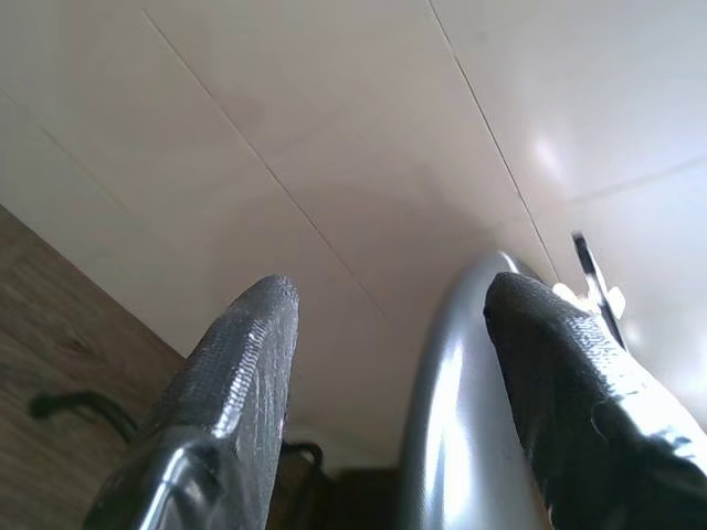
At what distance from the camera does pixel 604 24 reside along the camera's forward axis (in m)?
0.346

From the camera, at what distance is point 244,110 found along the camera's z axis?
1.564 ft

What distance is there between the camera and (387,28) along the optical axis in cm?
38.8

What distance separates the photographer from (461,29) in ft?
1.223

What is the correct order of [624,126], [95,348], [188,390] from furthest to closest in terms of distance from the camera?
[95,348] → [624,126] → [188,390]

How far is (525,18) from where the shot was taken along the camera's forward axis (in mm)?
356

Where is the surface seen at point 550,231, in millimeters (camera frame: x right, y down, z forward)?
(215, -31, 483)

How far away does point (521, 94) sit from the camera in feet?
1.302

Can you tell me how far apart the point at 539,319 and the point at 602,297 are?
0.271 m

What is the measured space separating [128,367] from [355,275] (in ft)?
1.497

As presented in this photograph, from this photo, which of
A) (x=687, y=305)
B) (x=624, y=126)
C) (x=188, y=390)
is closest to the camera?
(x=188, y=390)

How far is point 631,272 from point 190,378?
1.775 ft

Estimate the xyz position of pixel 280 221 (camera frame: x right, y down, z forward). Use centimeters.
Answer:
(-9.3, -4.9, 57.0)

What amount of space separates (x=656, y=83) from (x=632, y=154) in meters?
0.065

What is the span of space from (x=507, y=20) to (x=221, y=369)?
1.287ft

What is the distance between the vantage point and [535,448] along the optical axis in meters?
0.074

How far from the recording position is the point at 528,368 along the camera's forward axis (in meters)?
0.077

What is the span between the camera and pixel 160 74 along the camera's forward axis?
1.550ft

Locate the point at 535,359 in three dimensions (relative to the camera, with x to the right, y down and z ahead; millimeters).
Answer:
(31, 17, 75)

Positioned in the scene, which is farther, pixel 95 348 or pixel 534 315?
pixel 95 348

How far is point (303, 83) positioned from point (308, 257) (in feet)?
0.777

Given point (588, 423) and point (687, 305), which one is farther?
point (687, 305)

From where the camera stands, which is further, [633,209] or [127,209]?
[127,209]
